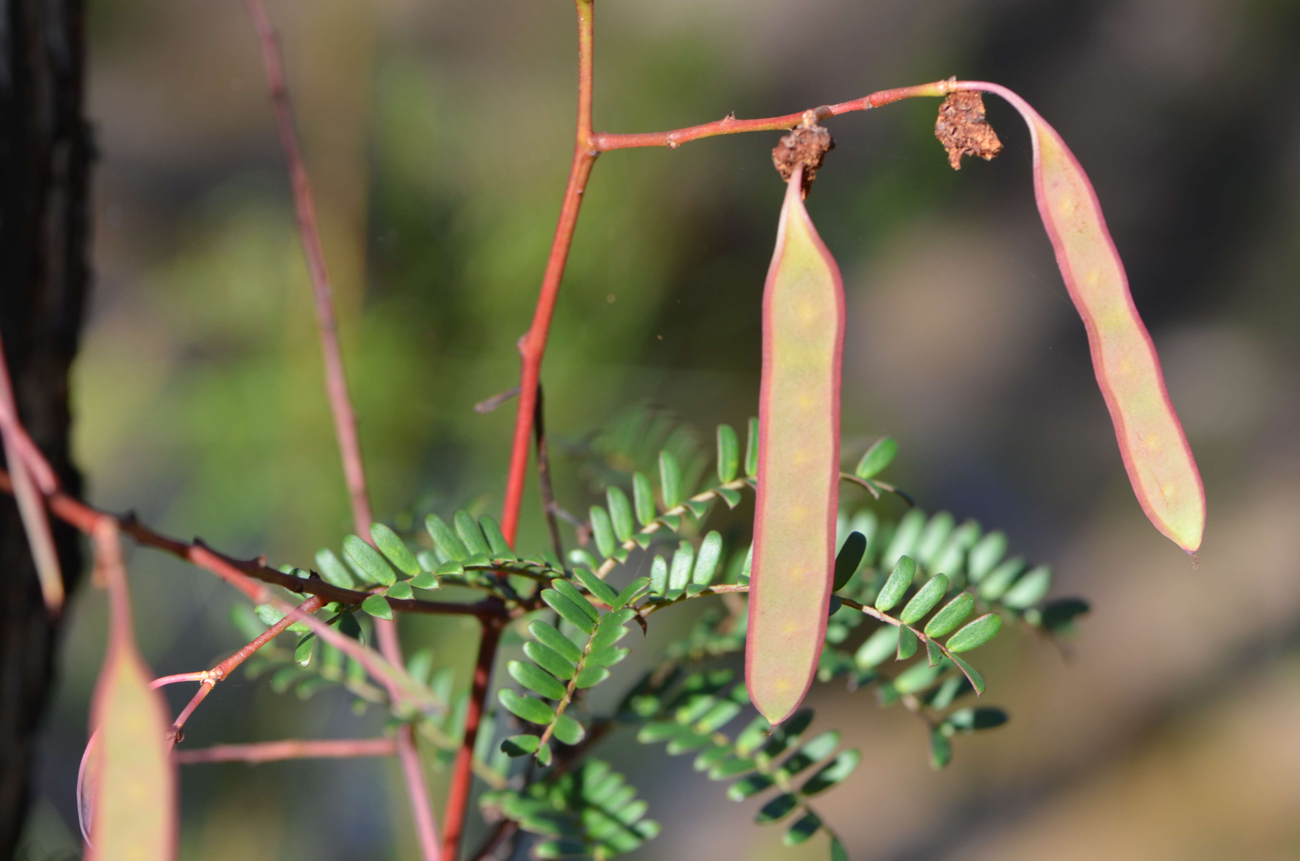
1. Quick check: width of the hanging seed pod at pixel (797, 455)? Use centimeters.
I'd estimate 0.8 cm.
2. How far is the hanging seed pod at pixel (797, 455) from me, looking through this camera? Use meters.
The camera is 0.101 m from the hanging seed pod at pixel (797, 455).
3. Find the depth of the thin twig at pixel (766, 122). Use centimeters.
It's about 10.6 cm away.
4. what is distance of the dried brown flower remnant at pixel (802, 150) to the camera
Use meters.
Maybe 0.107 m.
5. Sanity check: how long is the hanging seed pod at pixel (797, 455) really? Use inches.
About 2.5 in, I think.
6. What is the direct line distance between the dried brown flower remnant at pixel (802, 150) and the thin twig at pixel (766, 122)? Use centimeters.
Close to 0.5 cm.
